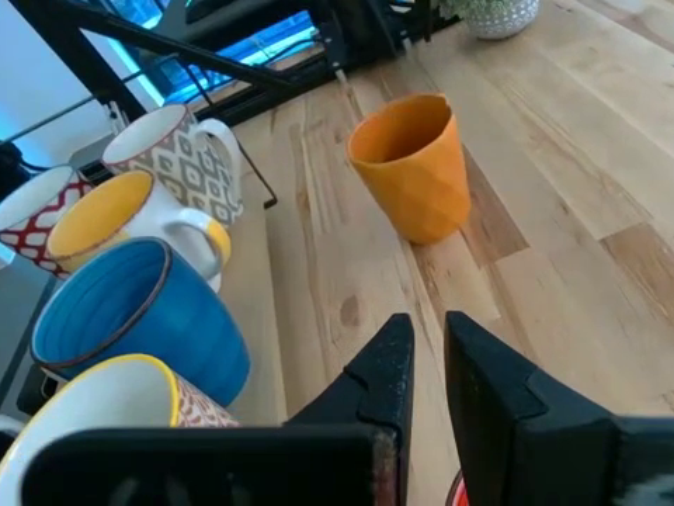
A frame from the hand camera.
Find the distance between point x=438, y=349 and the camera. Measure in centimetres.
~31.9 centimetres

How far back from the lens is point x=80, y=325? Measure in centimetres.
~28.9 centimetres

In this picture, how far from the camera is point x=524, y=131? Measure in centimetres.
~43.4 centimetres

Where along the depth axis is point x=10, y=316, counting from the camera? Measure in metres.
~2.483 metres

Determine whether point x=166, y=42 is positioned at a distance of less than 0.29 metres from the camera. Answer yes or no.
no

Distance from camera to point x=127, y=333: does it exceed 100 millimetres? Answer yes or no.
yes

